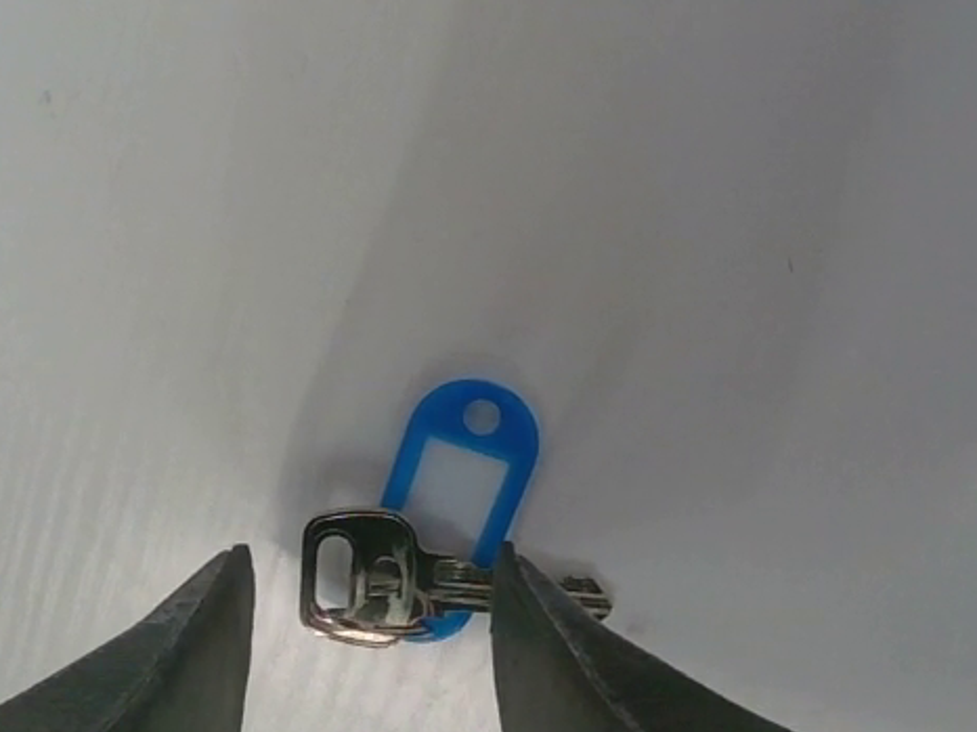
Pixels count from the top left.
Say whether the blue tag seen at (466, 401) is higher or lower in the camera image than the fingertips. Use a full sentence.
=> The blue tag seen at (466, 401) is higher in the camera image.
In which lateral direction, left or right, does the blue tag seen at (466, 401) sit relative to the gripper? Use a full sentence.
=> Aligning the TCP with the blue tag seen at (466, 401) requires a shift to the right.
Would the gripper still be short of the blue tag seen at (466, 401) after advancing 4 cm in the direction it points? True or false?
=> False
